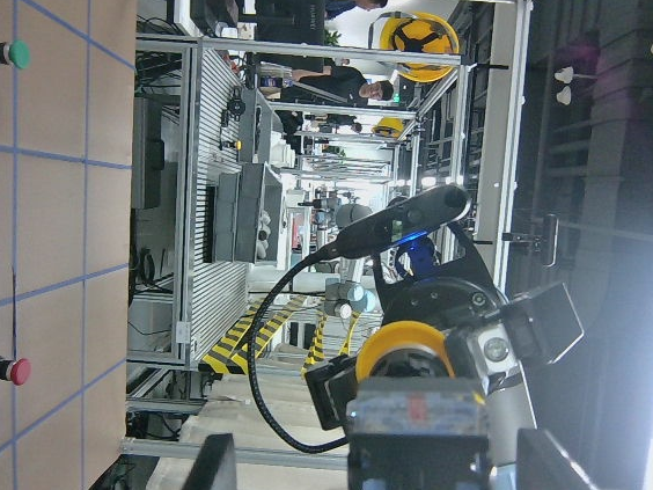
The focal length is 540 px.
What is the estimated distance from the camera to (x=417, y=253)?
0.36m

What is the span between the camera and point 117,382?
1.31m

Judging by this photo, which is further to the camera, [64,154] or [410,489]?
[64,154]

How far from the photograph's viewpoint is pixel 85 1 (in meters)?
1.04

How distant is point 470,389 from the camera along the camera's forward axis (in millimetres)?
185

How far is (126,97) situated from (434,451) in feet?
4.17

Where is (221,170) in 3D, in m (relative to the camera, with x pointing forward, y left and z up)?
(2.245, 0.435, 0.308)

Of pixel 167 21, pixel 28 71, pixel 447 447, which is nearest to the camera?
pixel 447 447

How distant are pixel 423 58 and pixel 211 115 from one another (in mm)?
811

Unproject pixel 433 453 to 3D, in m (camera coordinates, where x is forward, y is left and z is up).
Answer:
(0.178, -0.036, -0.070)

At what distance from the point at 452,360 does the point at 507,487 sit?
219 mm

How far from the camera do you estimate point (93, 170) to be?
1.12 meters

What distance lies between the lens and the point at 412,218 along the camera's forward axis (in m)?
0.35

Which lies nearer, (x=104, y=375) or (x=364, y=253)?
(x=364, y=253)

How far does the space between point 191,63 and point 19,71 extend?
110.2 centimetres

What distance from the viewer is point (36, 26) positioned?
0.90 m

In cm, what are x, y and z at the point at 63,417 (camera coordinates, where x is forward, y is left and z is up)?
(105.7, 52.0, -34.1)

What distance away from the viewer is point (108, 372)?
4.127 feet

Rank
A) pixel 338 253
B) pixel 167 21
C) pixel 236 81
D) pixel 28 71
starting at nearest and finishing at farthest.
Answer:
pixel 338 253
pixel 28 71
pixel 167 21
pixel 236 81

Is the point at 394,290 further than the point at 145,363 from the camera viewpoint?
No

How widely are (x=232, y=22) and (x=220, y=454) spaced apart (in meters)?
2.26

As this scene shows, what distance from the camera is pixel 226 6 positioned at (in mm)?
2078

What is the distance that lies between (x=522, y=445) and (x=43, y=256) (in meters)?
0.99
